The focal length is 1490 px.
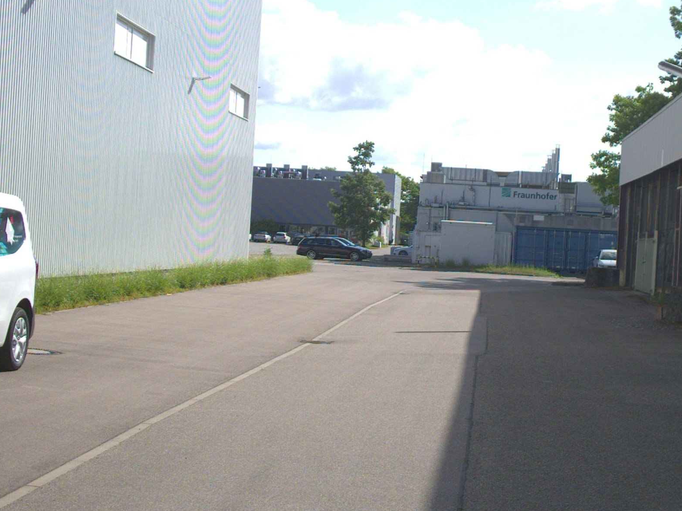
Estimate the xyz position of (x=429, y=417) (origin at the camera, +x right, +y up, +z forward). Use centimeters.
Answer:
(77, -139, 1282)

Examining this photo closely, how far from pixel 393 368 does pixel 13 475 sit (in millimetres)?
9151

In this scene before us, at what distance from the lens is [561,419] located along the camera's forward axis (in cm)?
1298

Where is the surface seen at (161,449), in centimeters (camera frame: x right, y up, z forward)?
(-129, -138, 1066)

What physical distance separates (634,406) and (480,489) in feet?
17.0

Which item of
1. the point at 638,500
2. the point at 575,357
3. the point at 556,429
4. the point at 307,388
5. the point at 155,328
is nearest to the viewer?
the point at 638,500

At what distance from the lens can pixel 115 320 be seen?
23.7 meters

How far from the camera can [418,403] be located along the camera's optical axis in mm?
13971

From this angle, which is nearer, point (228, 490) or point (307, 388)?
point (228, 490)

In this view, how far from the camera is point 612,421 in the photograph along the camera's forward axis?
1297 cm

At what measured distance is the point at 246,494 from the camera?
890 centimetres

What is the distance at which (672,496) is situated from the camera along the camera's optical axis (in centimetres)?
907

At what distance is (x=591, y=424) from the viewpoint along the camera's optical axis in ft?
41.5

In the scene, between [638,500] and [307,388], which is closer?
[638,500]

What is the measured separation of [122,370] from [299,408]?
3.21 m

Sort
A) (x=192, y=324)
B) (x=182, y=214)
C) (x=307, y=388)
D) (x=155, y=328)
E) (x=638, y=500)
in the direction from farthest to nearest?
(x=182, y=214)
(x=192, y=324)
(x=155, y=328)
(x=307, y=388)
(x=638, y=500)

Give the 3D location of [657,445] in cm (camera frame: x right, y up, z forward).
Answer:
(245, -146, 1150)

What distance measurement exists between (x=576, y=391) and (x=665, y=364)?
452cm

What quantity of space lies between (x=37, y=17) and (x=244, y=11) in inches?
900

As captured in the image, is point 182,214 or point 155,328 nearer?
point 155,328

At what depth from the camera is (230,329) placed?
23.8 m

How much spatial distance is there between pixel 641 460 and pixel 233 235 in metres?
42.3

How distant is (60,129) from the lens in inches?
1240
